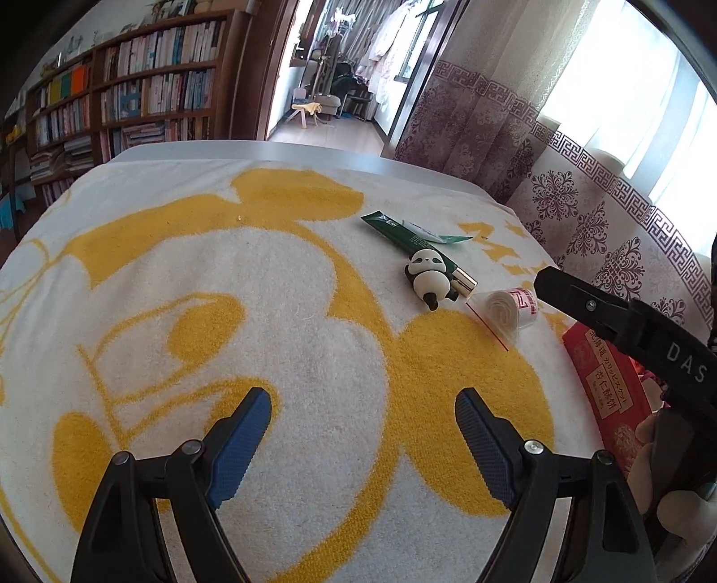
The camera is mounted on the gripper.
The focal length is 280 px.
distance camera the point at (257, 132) The camera is 1159 mm from the point at (257, 132).
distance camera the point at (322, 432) The camera is 128 mm from the point at (322, 432).
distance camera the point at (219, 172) The camera is 279 mm from the point at (219, 172).
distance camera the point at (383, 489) The camera is 116 mm from the point at (383, 489).
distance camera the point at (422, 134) The camera is 548 mm from the point at (422, 134).
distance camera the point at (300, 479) The camera is 109 mm from the point at (300, 479).
